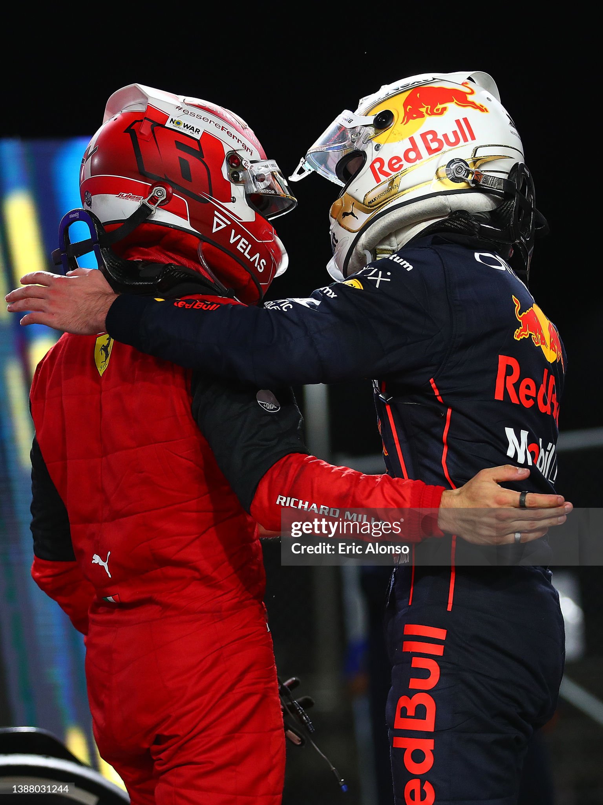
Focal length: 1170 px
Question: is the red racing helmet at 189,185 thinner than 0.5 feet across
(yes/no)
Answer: no

